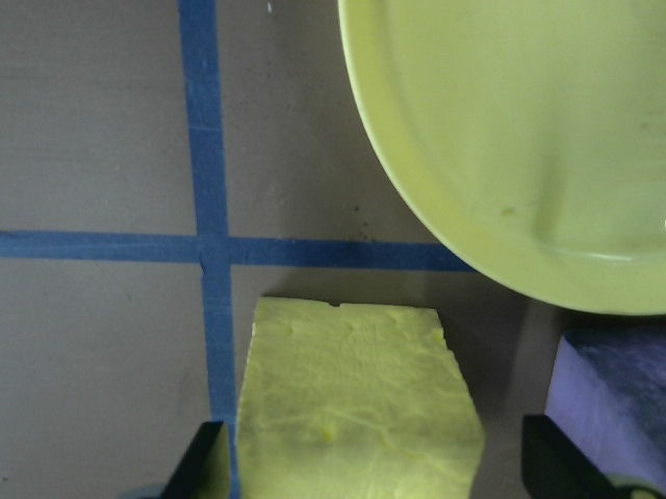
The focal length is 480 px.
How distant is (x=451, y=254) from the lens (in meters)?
0.160

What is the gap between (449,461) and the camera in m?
0.115

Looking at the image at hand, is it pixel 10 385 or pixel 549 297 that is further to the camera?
pixel 10 385

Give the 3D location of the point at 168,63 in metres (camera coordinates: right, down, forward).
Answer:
(-0.047, -0.052, 0.134)

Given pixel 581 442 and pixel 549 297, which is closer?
pixel 549 297

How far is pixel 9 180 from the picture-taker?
0.482 feet

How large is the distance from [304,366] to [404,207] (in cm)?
5.8

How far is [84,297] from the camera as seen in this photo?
165 millimetres

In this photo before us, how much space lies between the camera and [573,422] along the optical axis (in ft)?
0.546

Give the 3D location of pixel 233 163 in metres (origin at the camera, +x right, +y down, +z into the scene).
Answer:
(-0.031, -0.026, 0.146)

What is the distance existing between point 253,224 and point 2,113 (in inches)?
3.09

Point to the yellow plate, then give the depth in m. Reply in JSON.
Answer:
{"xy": [520, 135], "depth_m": 0.140}

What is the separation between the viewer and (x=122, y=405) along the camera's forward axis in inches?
7.29

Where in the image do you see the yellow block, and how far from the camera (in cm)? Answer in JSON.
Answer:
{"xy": [354, 406], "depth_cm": 12.0}

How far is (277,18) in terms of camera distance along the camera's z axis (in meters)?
0.130

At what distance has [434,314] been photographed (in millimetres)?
166

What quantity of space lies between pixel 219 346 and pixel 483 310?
0.313ft

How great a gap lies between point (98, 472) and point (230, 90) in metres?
0.167
